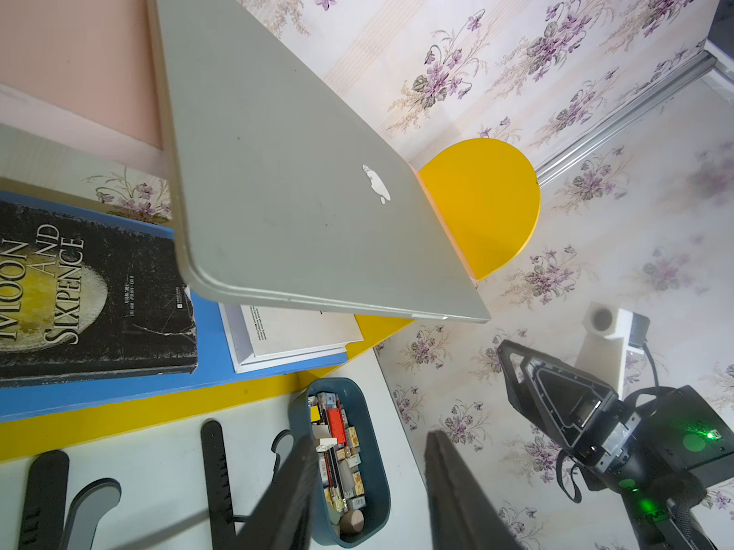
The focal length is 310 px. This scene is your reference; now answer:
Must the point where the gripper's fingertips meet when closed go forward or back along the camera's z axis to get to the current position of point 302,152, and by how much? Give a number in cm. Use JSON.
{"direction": "forward", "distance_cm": 6.8}

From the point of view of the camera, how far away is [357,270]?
0.482 ft

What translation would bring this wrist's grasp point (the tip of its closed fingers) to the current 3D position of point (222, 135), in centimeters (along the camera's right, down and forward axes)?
(-5.7, -9.9, 2.2)

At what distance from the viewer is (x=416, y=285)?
0.197 meters

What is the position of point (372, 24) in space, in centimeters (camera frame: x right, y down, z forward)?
(0.7, -27.0, 35.1)

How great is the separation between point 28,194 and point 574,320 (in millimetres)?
958

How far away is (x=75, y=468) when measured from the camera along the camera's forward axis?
34.7cm

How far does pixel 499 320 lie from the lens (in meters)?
0.804

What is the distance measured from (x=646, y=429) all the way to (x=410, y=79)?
1.540ft

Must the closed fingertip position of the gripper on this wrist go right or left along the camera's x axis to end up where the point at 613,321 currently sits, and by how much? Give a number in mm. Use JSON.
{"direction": "right", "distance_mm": 238}

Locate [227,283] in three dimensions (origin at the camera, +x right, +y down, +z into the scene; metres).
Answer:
(-0.038, 0.002, 0.086)

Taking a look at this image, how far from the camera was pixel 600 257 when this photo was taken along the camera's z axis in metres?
0.696

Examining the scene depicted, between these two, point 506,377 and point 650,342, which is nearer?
point 506,377

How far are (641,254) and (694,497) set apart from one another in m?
0.540

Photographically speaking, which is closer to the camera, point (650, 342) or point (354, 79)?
point (354, 79)

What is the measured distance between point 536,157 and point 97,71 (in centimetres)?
81.0

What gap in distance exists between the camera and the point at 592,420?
10.44 inches

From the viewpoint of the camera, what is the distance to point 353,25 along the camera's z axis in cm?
34.5

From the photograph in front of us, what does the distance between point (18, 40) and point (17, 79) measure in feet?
0.051

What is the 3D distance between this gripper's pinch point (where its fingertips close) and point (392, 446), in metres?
0.734

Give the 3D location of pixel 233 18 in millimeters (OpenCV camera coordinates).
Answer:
(-79, -143, 184)

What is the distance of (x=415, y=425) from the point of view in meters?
0.898

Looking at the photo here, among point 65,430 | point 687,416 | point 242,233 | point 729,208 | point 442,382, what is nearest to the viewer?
point 242,233

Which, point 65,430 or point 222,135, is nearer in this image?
point 222,135

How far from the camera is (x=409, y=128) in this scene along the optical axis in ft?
1.648

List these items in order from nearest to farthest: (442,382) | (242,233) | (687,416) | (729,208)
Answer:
(242,233) → (687,416) → (729,208) → (442,382)

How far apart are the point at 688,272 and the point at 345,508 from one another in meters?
0.796
